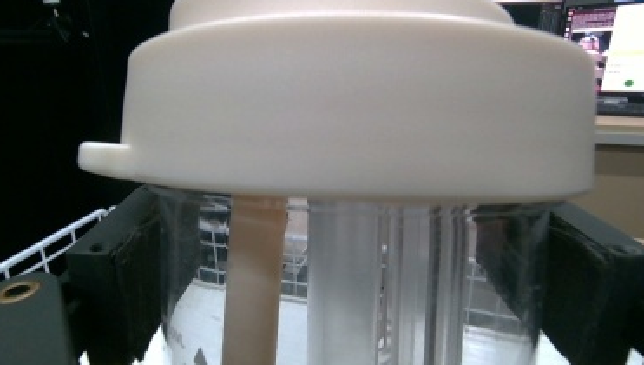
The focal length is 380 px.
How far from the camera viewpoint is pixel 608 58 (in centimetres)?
157.6

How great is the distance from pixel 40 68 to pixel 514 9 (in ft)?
6.05

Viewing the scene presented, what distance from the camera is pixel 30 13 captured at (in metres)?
1.05

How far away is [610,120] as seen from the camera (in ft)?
4.59

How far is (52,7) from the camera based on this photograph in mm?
1084

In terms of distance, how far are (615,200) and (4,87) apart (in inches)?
78.04

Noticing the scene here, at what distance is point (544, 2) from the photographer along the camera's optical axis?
64.13 inches

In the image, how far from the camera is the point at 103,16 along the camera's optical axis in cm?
114.0

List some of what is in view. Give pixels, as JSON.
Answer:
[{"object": "clear jar", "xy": [348, 296]}, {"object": "lid", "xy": [348, 86]}, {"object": "pale straw-like strip", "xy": [254, 284]}]

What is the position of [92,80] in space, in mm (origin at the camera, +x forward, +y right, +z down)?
(1162, -733, -325)

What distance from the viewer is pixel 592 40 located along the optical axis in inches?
62.09

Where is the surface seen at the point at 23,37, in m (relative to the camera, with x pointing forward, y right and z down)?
(1.025, -0.854, -0.415)

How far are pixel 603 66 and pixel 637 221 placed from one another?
658mm

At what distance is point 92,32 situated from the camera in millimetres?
1116
